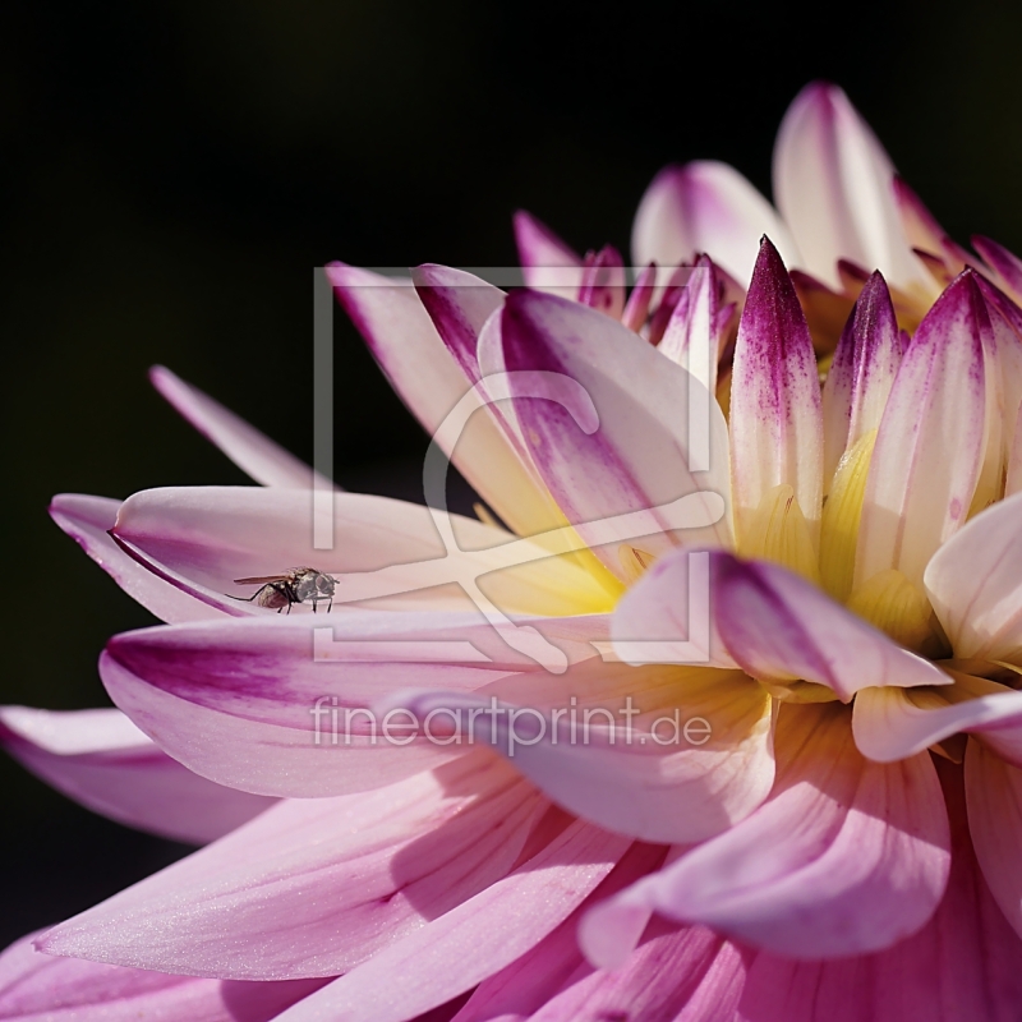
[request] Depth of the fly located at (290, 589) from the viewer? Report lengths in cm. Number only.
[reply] 14.5
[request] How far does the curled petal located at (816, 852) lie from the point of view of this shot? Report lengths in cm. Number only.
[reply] 12.0
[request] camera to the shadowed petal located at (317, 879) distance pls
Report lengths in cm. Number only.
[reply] 13.9
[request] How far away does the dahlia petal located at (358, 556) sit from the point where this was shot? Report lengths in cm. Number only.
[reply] 15.0
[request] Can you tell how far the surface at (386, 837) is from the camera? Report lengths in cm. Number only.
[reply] 14.3
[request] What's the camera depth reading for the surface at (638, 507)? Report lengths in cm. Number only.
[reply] 13.3
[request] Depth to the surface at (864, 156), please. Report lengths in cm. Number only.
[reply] 19.1
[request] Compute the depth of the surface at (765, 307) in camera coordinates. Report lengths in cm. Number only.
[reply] 13.1
